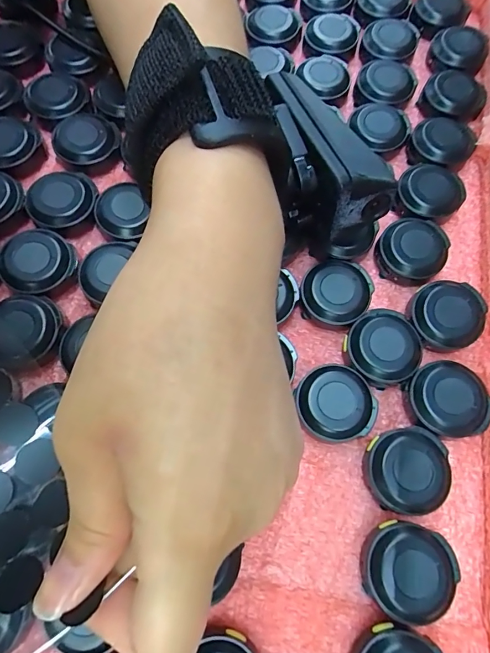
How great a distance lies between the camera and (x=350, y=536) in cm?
14.9

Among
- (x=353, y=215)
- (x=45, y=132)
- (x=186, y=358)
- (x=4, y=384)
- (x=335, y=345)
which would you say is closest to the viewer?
(x=186, y=358)

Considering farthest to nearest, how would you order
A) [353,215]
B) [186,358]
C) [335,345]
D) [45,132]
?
[45,132] > [335,345] > [353,215] > [186,358]

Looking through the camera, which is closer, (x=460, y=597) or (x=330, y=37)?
(x=460, y=597)

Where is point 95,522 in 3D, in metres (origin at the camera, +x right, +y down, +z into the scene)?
(-0.038, 0.050, 0.105)

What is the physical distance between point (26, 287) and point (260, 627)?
6.02 inches

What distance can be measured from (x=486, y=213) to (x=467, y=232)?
0.037 feet

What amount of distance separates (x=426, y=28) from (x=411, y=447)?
0.744ft

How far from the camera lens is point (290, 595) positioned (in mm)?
143

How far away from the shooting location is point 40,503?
0.129m

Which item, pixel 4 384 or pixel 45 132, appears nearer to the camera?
pixel 4 384

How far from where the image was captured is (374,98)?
0.201m

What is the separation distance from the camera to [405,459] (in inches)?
5.73

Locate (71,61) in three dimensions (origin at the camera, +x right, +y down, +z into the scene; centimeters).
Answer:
(-8.8, -13.5, 20.5)

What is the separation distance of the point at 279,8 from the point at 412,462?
239 millimetres

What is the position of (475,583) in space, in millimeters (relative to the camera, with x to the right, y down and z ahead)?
(81, 90, 143)

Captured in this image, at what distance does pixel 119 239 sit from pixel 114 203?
0.016 m

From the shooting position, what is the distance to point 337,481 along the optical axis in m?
0.155

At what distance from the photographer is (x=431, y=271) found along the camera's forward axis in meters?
0.171

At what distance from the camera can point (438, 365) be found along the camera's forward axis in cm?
15.9

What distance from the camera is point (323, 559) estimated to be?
0.483ft
